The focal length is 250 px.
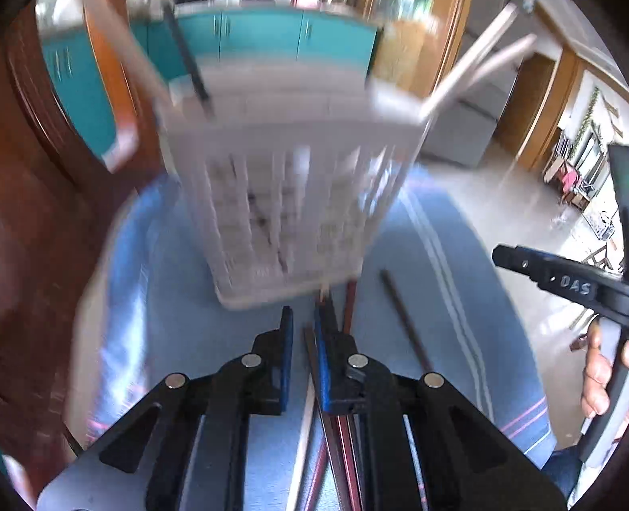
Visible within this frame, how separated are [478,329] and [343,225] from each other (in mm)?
195

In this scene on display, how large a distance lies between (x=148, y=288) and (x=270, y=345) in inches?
6.48

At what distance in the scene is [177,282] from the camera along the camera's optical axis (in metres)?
0.201

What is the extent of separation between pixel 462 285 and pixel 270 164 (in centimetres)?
25.3

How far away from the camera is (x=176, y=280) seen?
0.663 feet

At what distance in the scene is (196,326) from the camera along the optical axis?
0.186 metres

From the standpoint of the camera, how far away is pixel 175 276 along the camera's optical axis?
8.02 inches

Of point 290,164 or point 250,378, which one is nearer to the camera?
point 250,378

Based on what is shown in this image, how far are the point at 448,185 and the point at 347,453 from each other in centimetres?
160.4

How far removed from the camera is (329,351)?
0.285 feet

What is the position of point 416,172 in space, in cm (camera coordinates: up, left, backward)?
(14.0, -17.5, -38.0)

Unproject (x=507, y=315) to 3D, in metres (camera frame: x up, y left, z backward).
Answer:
(-0.072, -0.235, -0.224)

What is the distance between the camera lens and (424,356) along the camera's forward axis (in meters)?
0.200

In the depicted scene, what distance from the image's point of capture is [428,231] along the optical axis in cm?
29.1

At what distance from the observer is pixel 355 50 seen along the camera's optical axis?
1028 millimetres

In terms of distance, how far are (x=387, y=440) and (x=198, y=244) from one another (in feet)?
0.778

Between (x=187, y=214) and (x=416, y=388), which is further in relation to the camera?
(x=187, y=214)

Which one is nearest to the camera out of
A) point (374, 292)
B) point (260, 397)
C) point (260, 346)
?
point (260, 397)

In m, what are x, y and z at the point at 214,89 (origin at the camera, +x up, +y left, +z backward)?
(0.107, 0.063, -0.123)

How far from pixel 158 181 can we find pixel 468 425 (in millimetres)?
327

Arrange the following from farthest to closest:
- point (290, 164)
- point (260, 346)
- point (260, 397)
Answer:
point (290, 164) → point (260, 346) → point (260, 397)

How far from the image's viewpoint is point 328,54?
1.038 meters

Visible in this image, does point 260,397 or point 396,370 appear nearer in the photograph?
point 260,397
